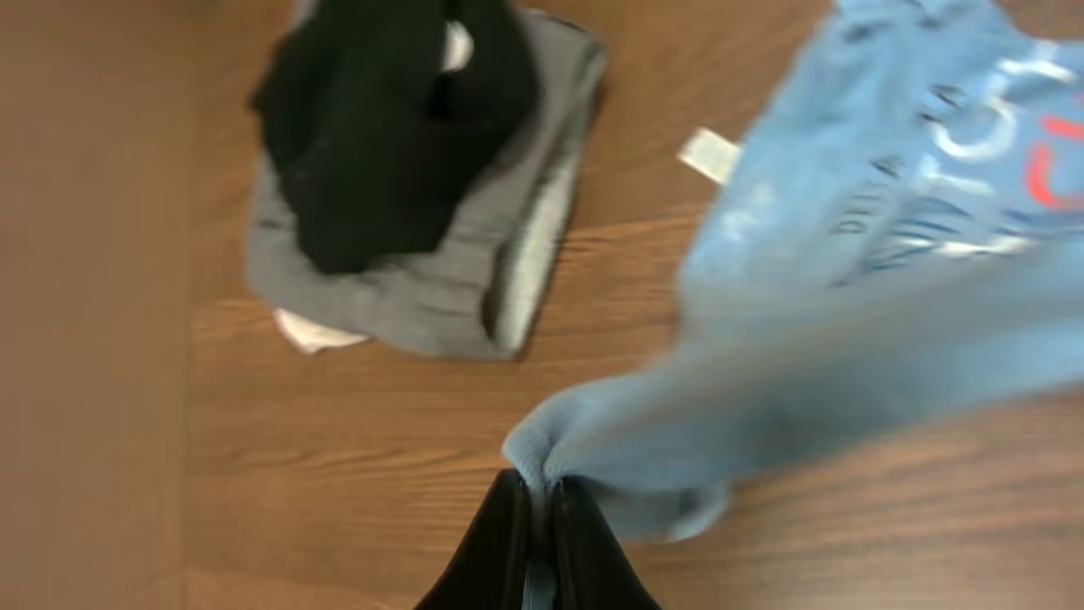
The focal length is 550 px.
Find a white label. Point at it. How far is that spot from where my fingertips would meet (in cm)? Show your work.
Where the fingertips would meet: at (538, 500), depth ≈ 9.5 cm
White label: at (708, 153), depth ≈ 37.6 cm
Forward = object depth - fingertip depth = 37.6 - 9.5 = 28.1 cm
Right of the fingertips ≈ 11.4 cm
Down from the fingertips ≈ -13.8 cm
Straight-line distance = sqrt(forward^2 + right^2 + down^2) = sqrt(28.1^2 + 11.4^2 + (-13.8)^2) = 33.3 cm
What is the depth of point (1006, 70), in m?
0.289
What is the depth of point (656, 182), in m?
0.392
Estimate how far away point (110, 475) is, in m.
0.548
